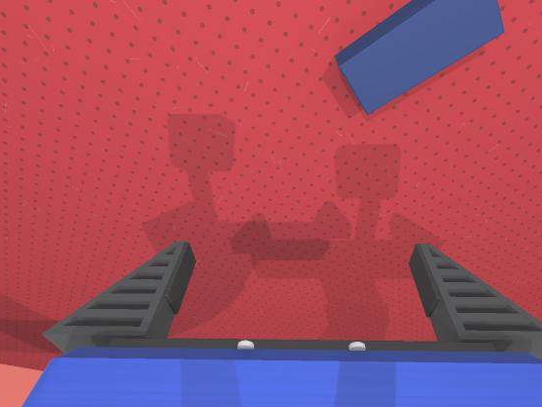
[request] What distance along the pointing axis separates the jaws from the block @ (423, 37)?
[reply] 76 mm more.
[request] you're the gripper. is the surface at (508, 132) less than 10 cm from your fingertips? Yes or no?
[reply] No.
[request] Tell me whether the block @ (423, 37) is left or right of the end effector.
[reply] Right!
